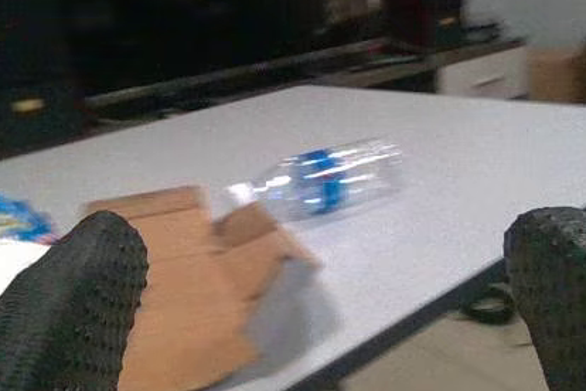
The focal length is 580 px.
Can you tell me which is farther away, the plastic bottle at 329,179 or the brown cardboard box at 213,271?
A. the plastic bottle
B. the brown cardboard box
A
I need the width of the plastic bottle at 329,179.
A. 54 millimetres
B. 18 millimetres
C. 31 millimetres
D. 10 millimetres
A
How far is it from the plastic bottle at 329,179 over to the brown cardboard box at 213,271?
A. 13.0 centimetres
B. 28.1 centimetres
A
